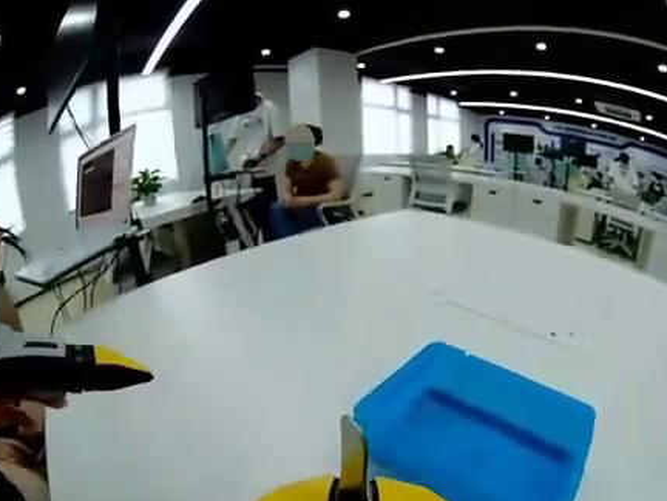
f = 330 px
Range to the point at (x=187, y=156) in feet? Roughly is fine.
14 feet.

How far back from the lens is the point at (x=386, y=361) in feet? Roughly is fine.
1 foot.

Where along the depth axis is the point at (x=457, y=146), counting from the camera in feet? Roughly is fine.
18 feet.

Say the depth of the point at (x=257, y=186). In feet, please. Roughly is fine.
7 feet.

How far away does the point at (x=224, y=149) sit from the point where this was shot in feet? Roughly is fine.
6 feet.

